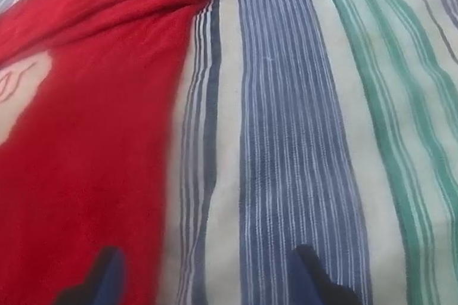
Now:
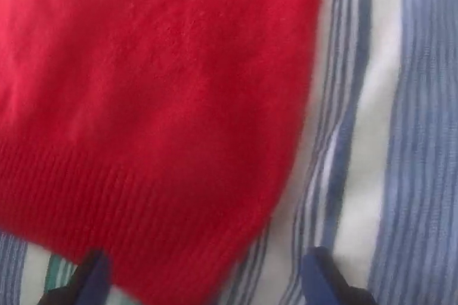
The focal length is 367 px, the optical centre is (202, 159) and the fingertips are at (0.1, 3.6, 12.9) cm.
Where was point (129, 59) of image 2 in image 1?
[33, 218]
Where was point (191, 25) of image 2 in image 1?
[75, 182]
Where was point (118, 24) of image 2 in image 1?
[23, 190]
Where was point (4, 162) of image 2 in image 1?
out of view
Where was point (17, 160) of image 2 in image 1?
out of view
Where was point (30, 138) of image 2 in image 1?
out of view
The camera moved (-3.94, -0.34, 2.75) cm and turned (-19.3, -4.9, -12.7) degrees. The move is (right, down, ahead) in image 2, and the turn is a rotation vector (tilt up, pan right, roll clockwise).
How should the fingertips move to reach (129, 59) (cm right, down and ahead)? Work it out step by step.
Match in image 1: (33, 218)
Lens distortion: too large to triangulate
Estimated depth ~ 15.2 cm
Right of the camera ~ -3.2 cm
Down from the camera ~ -4.3 cm
From the fingertips = (right, down, depth) - fingertips = (-3.2, -4.3, 15.2) - (0.1, 3.6, 12.9) = (-3.3, -7.9, 2.3) cm
Would the fingertips close on that exact spot? no
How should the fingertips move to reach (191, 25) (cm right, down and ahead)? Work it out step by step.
Match in image 1: (75, 182)
Lens distortion: too large to triangulate
Estimated depth ~ 15.0 cm
Right of the camera ~ -0.5 cm
Down from the camera ~ -5.7 cm
From the fingertips = (right, down, depth) - fingertips = (-0.5, -5.7, 15.0) - (0.1, 3.6, 12.9) = (-0.6, -9.3, 2.1) cm
Would the fingertips close on that exact spot? no
